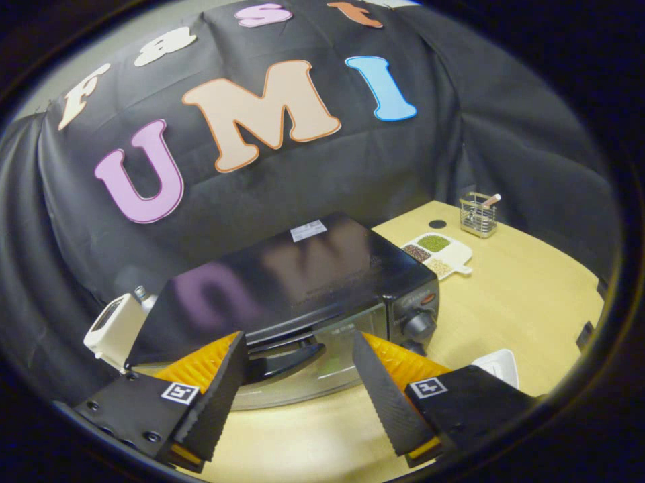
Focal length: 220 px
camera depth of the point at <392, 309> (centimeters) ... 15.7
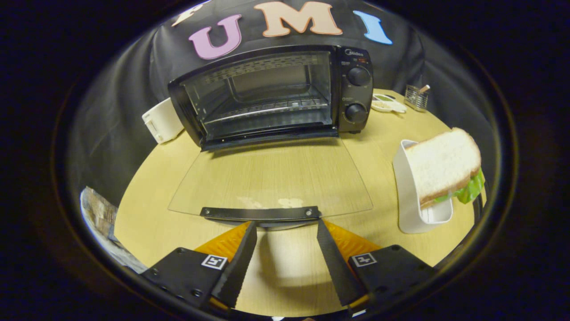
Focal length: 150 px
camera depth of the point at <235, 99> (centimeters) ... 36.3
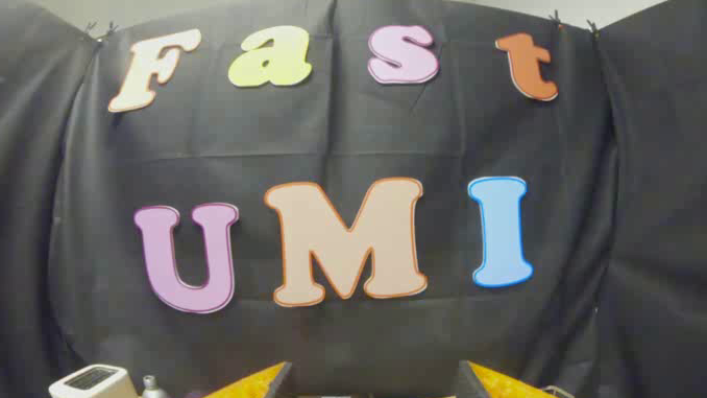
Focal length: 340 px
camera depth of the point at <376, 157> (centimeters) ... 80.6
